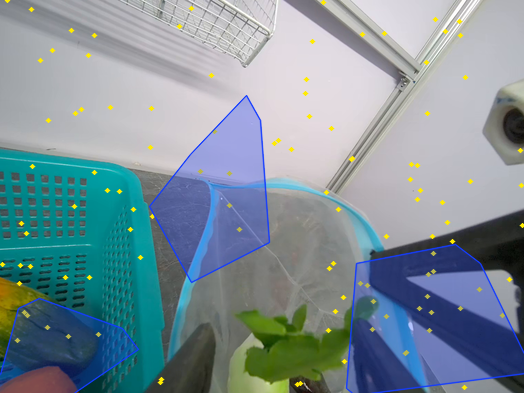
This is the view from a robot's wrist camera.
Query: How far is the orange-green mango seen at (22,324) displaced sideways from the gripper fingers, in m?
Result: 0.210 m left
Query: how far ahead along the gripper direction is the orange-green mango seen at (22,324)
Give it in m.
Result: 0.071 m
